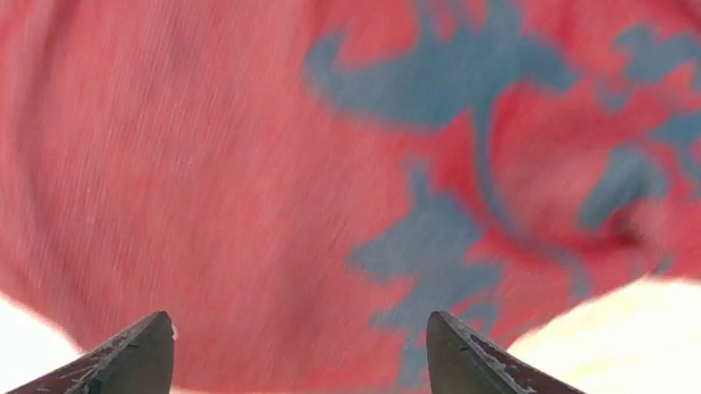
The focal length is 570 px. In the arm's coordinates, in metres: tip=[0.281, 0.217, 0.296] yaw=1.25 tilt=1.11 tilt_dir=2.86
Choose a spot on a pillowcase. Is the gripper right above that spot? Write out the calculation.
Pillowcase: at (310, 148)
Going straight down, the gripper lands at: (326, 354)
Error right in the image ≈ -0.006 m
Error up in the image ≈ 0.096 m
Image right, in the arm's axes = (cos(yaw), sin(yaw)) = (cos(1.25), sin(1.25)) = (0.315, 0.949)
Image up, in the arm's axes = (-sin(yaw), cos(yaw)) = (-0.949, 0.315)
Move = error right × image right + error up × image up = -0.006 × (0.315, 0.949) + 0.096 × (-0.949, 0.315) = (-0.093, 0.025) m
Goal = tip + move = (0.281, 0.217) + (-0.093, 0.025) = (0.188, 0.242) m
Distance to move = √((-0.093)² + 0.025²) = 0.096 m
Lined up (within 0.02 m)? 0.096 ≥ 0.02, so no
